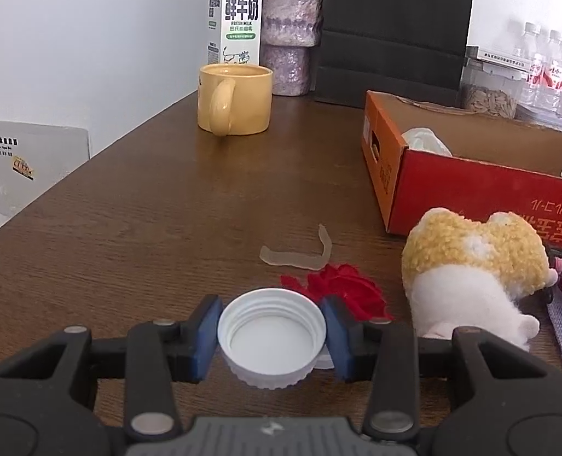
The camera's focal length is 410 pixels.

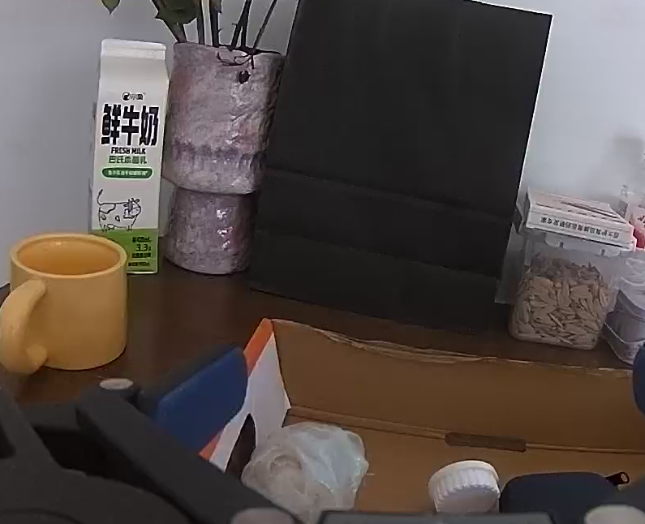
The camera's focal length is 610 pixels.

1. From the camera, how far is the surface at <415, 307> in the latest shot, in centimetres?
It's 60.6 centimeters away.
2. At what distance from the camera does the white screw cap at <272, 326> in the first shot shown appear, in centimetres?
That's 13.4 centimeters.
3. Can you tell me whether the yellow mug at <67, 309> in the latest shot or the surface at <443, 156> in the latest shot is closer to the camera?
Closer: the yellow mug at <67, 309> in the latest shot
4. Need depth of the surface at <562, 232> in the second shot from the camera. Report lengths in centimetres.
Roughly 49.9 centimeters from the viewpoint.
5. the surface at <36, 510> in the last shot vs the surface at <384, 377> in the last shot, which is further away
The surface at <384, 377> in the last shot is the more distant one.
